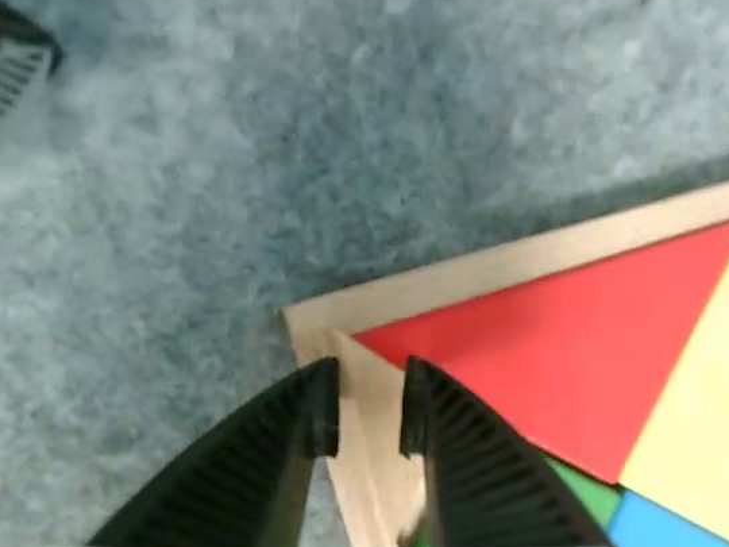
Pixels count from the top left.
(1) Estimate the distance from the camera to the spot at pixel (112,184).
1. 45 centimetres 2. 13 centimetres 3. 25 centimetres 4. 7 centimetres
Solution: 2
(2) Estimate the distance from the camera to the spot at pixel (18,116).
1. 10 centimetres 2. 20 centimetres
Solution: 1
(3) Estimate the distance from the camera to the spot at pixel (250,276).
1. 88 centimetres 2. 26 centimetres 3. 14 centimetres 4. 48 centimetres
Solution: 3
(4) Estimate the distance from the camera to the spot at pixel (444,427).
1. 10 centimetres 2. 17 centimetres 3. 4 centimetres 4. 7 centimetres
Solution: 1
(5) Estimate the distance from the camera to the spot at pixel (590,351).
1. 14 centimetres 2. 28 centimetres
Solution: 1
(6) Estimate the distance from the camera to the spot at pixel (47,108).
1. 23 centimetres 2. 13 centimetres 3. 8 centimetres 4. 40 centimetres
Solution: 2
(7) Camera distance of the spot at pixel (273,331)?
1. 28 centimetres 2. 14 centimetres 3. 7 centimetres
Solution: 2
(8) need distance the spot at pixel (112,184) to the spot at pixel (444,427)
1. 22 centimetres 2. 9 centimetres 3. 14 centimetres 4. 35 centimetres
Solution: 2
